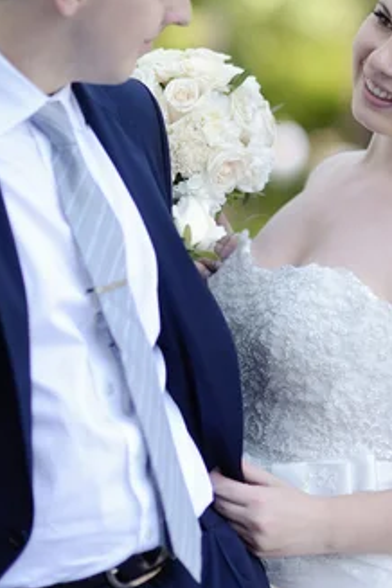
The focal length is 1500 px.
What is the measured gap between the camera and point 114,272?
2.28 m

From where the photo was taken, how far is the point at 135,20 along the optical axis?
7.51 feet

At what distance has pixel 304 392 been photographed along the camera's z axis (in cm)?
314

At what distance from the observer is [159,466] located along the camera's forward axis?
2319 mm

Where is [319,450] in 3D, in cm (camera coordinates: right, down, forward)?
(26, 33, 314)

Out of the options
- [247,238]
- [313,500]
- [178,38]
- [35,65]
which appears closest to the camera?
[35,65]

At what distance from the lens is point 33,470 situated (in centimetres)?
220

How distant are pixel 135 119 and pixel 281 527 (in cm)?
79

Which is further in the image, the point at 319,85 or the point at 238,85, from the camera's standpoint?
the point at 319,85

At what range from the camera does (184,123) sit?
3.07m

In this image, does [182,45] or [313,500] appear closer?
[313,500]

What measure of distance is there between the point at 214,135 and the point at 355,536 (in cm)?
86

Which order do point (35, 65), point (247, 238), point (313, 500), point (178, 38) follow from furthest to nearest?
point (178, 38) > point (247, 238) > point (313, 500) > point (35, 65)

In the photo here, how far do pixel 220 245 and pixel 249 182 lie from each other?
279 millimetres

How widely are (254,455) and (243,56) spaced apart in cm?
516

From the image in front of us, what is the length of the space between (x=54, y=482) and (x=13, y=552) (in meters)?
0.14

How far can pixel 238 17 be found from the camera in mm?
7756

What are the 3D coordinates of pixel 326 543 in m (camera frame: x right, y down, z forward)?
(0.25, 0.48, 2.88)

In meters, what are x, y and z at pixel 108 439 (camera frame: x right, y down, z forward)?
(-0.13, 0.22, 2.29)

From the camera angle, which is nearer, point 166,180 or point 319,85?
point 166,180

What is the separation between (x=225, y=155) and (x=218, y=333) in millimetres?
592

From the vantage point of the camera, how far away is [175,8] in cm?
237

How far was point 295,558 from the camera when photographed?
10.2ft
